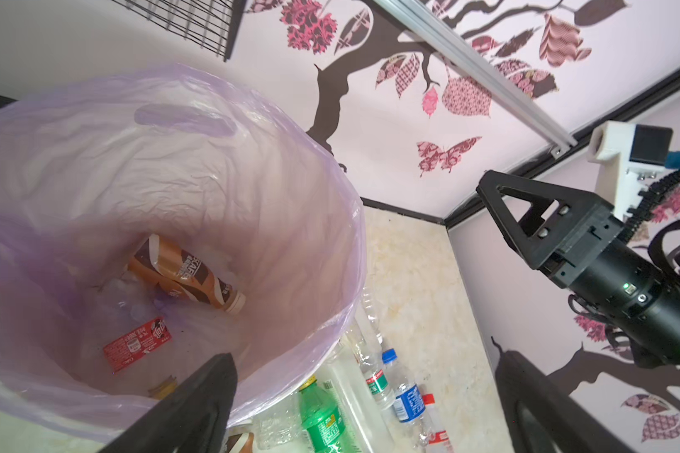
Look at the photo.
Input: If the gripper was sweeping leftward in the camera view to line up with the green bottle at pixel [333, 452] and stopped now, which describes its error, overshot or stopped short? Answer in JSON.
Output: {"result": "stopped short"}
Input: Would the part of the lilac bag at pixel [109, 160] survive a crop that discards the right half of the image? Answer in JSON.
Output: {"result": "yes"}
